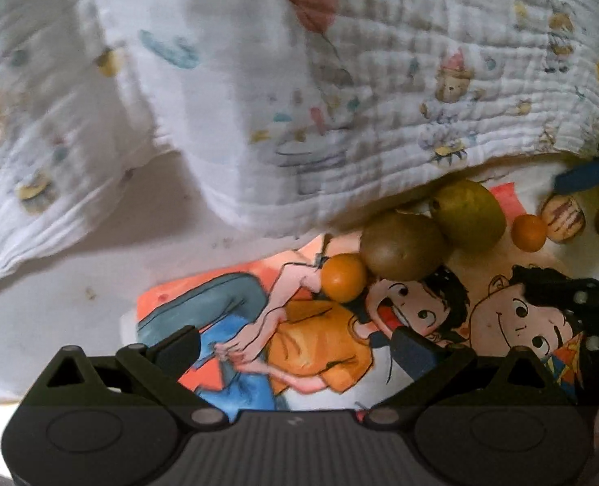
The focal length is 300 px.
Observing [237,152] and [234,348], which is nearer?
[237,152]

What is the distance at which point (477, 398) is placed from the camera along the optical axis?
0.058 m

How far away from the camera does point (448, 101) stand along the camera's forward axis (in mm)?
147

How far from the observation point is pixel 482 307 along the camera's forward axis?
0.192 meters

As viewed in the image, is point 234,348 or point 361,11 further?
point 234,348

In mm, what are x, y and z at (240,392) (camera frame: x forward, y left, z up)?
(178, 39, -98)

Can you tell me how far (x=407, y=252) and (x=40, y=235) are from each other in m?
0.239

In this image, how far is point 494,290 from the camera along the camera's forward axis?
19.8 centimetres

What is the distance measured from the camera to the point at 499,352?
16.7 cm

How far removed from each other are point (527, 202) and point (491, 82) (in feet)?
0.526

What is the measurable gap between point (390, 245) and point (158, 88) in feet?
0.534

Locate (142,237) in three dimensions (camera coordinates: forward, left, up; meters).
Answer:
(0.208, 0.119, 0.005)

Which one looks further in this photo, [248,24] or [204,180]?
[204,180]

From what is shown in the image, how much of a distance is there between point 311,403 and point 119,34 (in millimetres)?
226

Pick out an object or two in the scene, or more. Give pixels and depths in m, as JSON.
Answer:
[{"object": "printed muslin cloth", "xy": [374, 108], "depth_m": 0.124}, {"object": "cartoon poster", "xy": [305, 339], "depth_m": 0.200}, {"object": "brown kiwi-like fruit", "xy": [403, 244], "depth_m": 0.192}, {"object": "larger yellow-green fruit", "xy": [470, 213], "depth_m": 0.190}]

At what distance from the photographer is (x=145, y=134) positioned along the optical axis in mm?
146

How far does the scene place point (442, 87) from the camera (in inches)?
5.49

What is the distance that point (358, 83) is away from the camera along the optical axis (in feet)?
0.368
